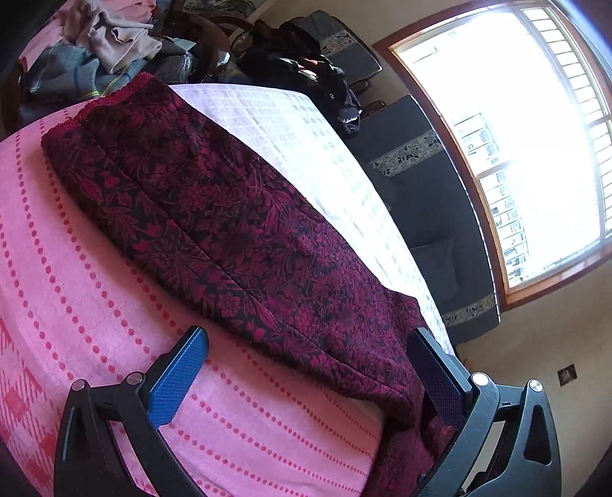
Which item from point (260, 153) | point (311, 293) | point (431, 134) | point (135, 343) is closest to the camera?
point (135, 343)

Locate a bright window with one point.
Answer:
[516,133]

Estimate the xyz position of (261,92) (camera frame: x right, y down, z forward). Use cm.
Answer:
(-6.0, -22.0, 25.1)

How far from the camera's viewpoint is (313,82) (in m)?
0.60

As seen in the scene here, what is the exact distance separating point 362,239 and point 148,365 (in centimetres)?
27.2

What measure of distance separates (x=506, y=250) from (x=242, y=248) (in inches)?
78.05

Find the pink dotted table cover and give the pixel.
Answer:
(77, 267)

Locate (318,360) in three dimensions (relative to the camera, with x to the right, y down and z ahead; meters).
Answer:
(0.007, 0.067, 0.145)

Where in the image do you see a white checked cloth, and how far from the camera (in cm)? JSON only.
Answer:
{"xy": [287, 126], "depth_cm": 26.3}

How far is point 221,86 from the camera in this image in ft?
0.64

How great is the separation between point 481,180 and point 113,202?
5.818ft

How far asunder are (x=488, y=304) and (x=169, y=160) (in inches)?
66.78

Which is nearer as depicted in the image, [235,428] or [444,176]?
[235,428]

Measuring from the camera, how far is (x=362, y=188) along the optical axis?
14.70 inches

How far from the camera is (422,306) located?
42.3cm

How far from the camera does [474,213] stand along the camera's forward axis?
1022mm

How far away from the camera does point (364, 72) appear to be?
0.90m

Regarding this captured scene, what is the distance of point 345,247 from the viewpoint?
228mm

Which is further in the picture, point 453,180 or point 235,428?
point 453,180

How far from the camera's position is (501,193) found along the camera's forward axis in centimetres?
118.7
